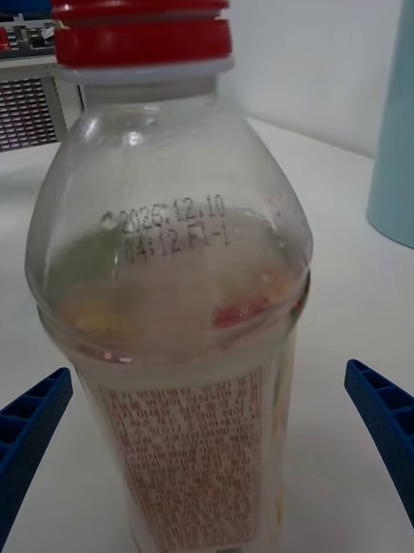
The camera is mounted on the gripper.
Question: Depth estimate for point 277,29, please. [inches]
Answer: 26.0 in

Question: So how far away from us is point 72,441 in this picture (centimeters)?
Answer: 20.7 cm

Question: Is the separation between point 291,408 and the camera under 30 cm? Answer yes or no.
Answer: yes

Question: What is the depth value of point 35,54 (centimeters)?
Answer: 136.5 cm

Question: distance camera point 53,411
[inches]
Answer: 4.9 in

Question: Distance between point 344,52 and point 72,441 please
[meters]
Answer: 0.619 m

